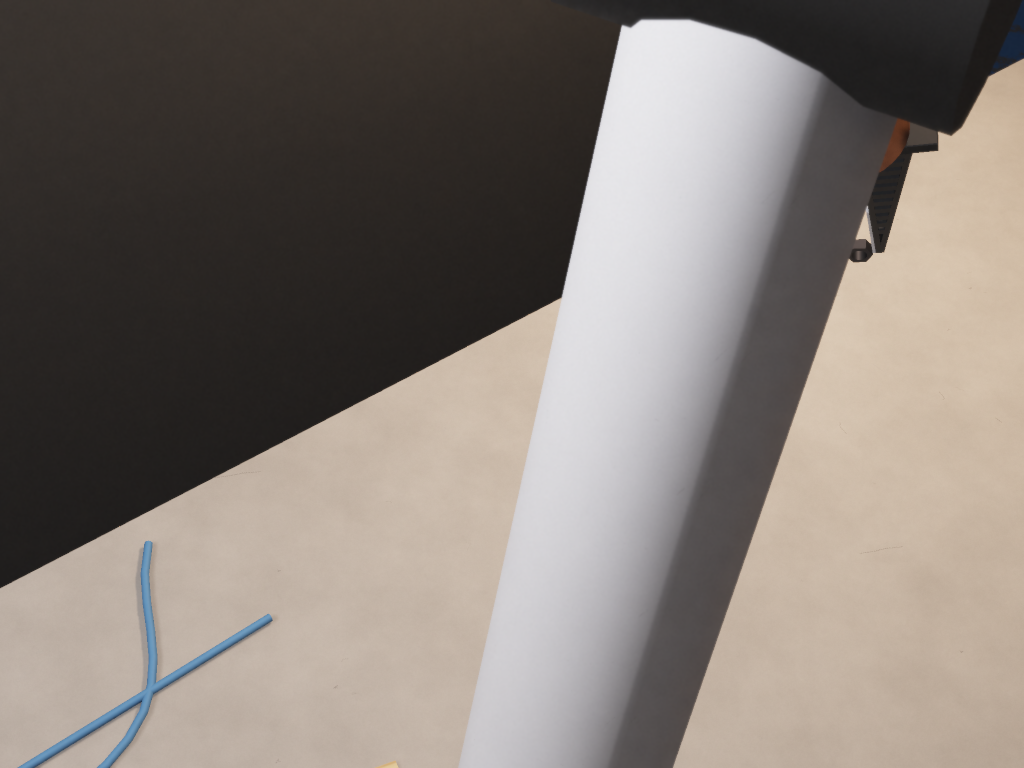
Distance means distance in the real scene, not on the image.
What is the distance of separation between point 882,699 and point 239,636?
15.97 inches

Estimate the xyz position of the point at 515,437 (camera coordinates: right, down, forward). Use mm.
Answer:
(3, 39, 1029)

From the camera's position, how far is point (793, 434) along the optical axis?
1.05 meters

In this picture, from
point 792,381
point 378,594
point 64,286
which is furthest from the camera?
point 64,286

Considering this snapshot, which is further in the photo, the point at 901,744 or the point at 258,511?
the point at 258,511

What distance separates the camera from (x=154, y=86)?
3.536 feet

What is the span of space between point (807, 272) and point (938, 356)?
0.77 metres

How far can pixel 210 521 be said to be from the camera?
957 millimetres

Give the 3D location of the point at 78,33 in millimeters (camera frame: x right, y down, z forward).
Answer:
(-307, -248, 1007)

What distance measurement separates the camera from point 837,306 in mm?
1152

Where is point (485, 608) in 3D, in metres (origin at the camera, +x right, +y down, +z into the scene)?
(-0.017, 0.146, 0.922)

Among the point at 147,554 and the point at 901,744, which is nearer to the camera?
the point at 901,744

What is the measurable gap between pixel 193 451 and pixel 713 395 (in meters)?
1.02

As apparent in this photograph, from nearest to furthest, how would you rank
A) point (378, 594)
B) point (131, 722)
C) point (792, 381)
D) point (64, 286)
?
point (792, 381)
point (131, 722)
point (378, 594)
point (64, 286)

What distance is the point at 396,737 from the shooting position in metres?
0.85

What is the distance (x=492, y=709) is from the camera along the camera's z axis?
518mm

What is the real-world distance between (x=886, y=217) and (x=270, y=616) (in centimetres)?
44.8

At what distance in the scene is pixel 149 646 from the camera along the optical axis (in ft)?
2.89

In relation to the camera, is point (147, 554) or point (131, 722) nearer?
point (131, 722)

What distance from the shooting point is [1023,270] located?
1.20 metres

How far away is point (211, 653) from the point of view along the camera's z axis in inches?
34.62

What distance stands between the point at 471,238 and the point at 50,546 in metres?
0.51

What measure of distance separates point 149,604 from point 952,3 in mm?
706
